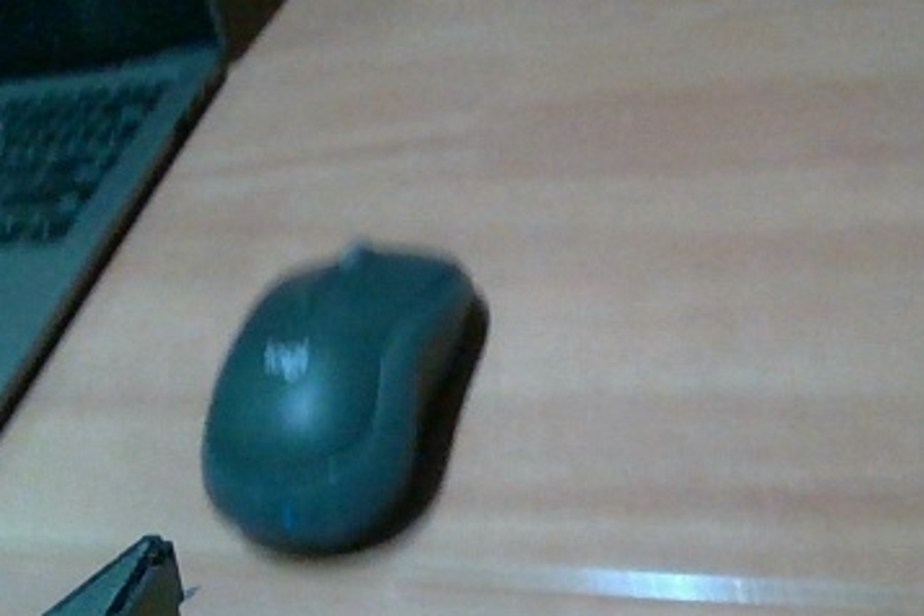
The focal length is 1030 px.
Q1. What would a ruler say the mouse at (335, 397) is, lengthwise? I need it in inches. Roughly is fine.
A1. Around 3in, longest side.

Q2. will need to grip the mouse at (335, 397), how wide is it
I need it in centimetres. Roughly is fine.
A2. Probably around 5cm.

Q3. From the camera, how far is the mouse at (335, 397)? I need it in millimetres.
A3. The depth is 237mm.

